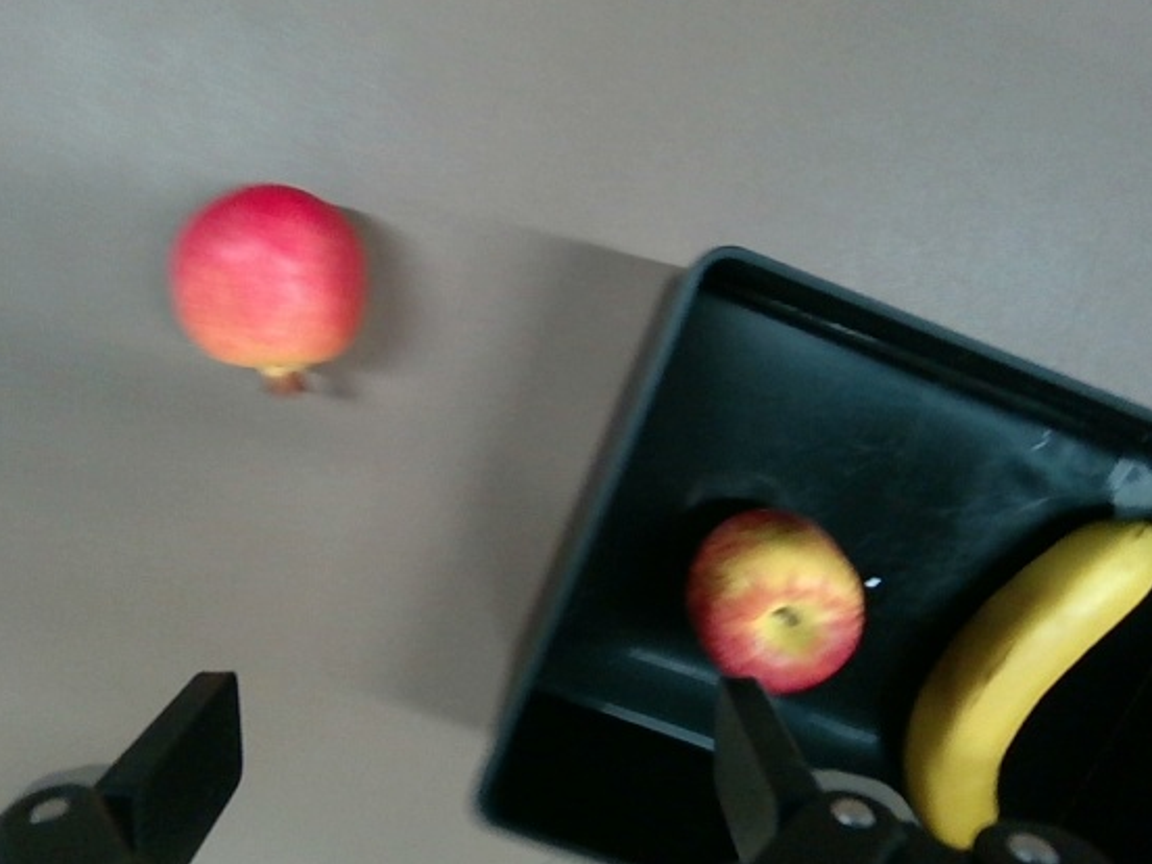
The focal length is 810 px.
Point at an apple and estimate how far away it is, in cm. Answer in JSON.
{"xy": [775, 600], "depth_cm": 32.1}
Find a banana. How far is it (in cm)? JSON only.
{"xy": [1027, 666], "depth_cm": 34.6}
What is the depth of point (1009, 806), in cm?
40.5
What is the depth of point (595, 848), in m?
0.326
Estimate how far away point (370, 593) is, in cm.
40.2
